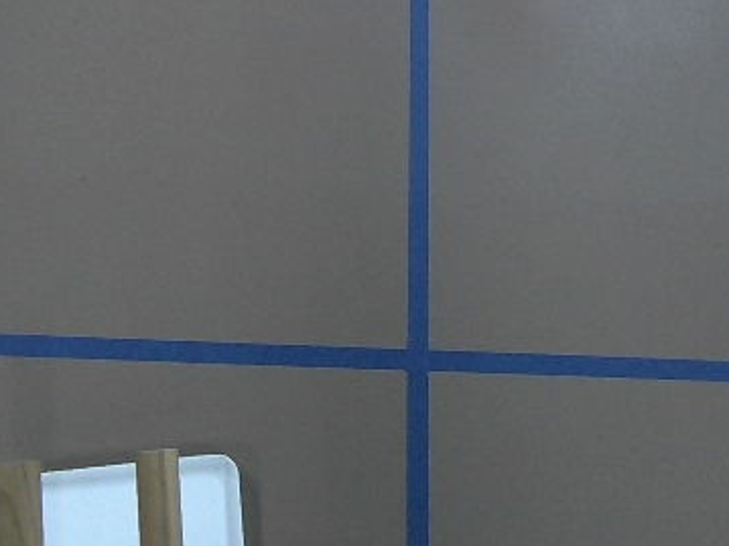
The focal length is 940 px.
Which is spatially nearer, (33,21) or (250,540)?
(250,540)

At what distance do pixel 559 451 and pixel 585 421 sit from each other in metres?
0.020

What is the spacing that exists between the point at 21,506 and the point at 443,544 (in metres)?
0.204

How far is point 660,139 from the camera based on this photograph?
19.31 inches

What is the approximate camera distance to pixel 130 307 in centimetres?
44.0

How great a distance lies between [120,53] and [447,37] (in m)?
0.168

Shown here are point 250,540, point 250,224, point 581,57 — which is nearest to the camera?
point 250,540

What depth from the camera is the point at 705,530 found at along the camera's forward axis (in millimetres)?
450

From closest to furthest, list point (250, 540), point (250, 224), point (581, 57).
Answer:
point (250, 540) → point (250, 224) → point (581, 57)

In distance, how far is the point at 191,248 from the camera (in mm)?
450

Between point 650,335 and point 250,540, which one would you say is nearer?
point 250,540

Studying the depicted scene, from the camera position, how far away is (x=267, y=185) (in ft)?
1.512

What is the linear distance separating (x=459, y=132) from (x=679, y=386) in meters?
0.163

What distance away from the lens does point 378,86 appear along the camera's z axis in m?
0.479

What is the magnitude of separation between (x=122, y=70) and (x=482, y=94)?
0.599 feet

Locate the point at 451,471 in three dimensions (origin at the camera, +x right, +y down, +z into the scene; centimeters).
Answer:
(4.0, 9.2, 44.2)

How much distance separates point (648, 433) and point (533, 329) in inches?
2.85

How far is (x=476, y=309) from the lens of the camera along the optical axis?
0.460 m

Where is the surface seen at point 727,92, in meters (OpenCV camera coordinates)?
(0.192, -0.096, 0.501)

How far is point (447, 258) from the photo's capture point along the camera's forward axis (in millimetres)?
464

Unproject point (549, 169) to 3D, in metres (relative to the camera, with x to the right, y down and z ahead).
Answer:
(0.093, -0.053, 0.480)

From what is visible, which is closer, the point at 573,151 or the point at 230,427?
the point at 230,427

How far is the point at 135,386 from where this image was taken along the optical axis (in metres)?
0.433
